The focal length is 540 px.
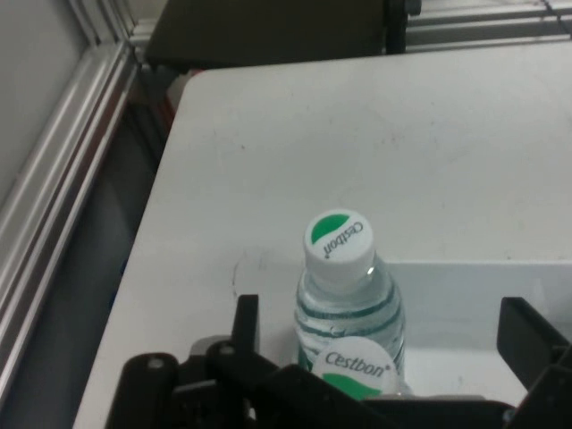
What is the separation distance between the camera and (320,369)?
204 mm

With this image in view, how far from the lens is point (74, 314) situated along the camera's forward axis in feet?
2.563

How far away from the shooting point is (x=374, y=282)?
0.258m

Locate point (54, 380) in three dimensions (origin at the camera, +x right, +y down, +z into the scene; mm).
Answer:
(-310, 222, 729)

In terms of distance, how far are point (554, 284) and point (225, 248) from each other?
10.49 inches

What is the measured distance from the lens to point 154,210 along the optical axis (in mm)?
534

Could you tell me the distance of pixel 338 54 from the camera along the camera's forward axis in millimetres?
665

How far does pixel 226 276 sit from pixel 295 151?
0.159 meters

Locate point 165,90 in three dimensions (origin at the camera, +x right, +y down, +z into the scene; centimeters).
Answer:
(-19.5, -19.9, 87.5)

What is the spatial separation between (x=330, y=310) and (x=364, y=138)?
1.046 ft

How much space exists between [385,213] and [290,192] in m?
0.094

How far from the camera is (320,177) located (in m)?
0.525

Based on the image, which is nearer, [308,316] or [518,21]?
[308,316]

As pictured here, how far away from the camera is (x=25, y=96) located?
2.243 ft

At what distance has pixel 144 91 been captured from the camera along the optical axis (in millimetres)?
862

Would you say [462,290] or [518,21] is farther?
[518,21]

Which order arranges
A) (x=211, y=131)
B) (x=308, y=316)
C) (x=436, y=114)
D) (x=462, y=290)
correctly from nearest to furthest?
(x=308, y=316), (x=462, y=290), (x=436, y=114), (x=211, y=131)

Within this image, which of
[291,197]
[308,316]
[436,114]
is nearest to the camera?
[308,316]

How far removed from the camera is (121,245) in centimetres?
92.6

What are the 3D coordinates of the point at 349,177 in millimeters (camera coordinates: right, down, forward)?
(60, -35, 520)

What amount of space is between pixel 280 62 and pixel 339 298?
47.8 centimetres

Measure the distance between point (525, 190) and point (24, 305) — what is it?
506 mm

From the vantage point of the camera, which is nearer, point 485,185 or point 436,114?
point 485,185
